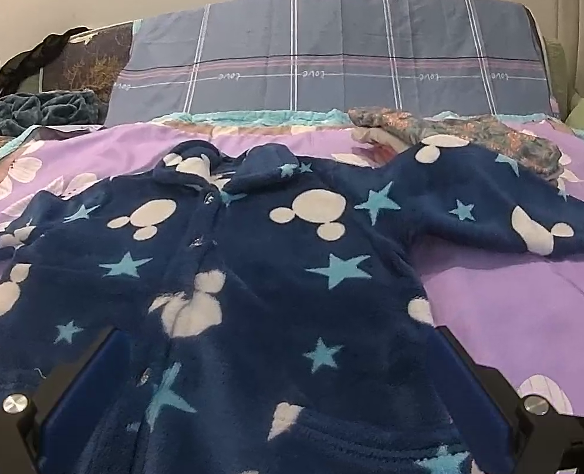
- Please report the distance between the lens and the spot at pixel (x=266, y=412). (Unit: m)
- around 0.190 m
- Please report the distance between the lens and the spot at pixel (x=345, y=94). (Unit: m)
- around 0.990 m
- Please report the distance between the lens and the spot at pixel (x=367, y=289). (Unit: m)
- around 0.279 m
